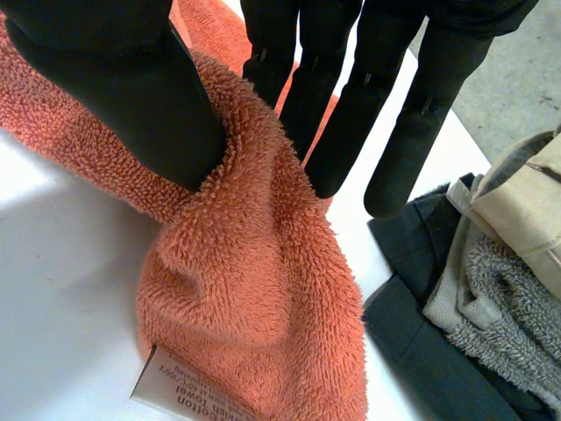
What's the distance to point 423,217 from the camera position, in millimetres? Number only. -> 248
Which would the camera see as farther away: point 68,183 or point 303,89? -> point 68,183
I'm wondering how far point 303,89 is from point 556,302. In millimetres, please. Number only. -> 177
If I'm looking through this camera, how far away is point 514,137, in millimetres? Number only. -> 528
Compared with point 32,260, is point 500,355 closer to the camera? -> No.
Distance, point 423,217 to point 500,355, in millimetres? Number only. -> 96
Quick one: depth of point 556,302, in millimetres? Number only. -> 183
